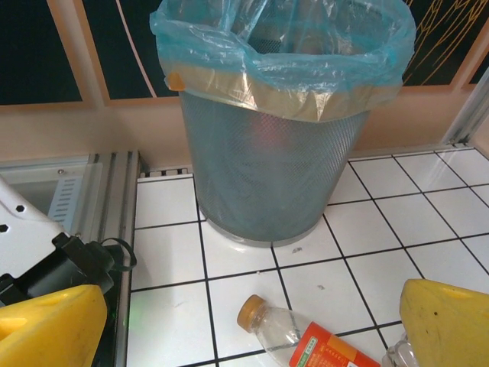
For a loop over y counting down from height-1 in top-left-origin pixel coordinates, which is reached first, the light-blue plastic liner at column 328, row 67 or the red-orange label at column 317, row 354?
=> the red-orange label
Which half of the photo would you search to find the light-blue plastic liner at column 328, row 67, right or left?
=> right
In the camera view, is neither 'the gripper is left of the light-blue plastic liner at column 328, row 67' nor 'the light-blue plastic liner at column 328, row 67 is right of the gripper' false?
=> yes
